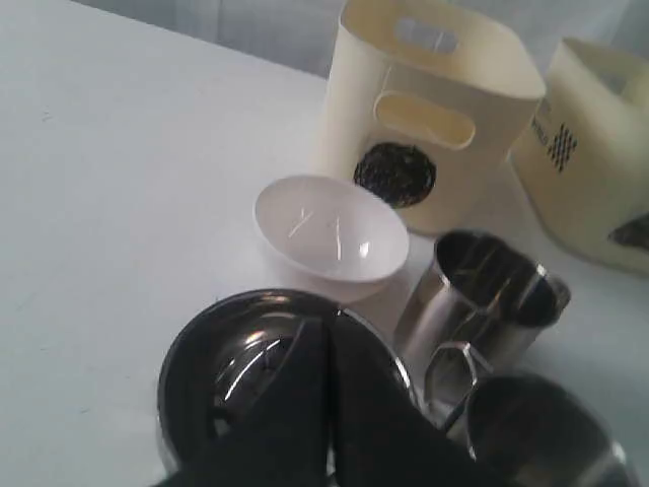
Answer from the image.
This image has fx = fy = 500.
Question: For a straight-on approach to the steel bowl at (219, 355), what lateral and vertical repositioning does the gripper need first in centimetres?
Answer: 5.2 centimetres to the left, 7.7 centimetres down.

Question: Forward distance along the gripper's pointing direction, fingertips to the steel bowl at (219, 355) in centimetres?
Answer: 10.7 centimetres.

